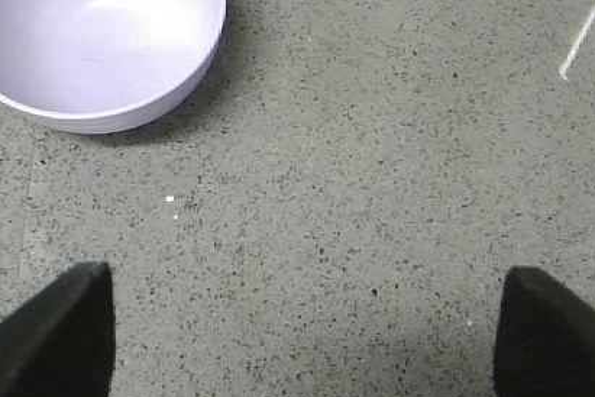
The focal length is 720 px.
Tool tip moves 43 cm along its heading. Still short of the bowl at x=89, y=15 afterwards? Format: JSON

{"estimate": false}

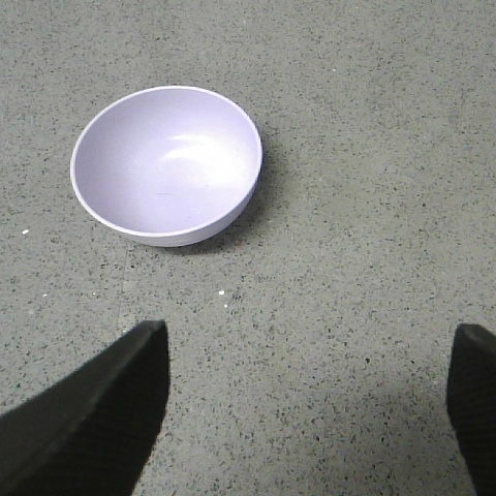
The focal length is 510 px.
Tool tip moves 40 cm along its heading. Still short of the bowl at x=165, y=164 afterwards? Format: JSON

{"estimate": false}

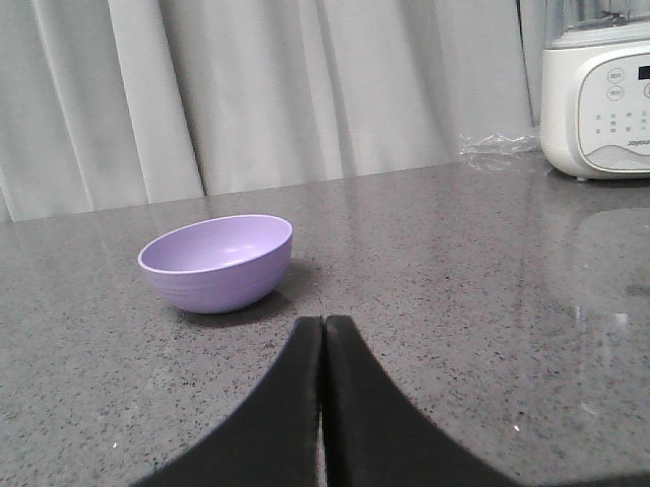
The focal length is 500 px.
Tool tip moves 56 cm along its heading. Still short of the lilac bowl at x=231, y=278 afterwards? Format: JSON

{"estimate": false}

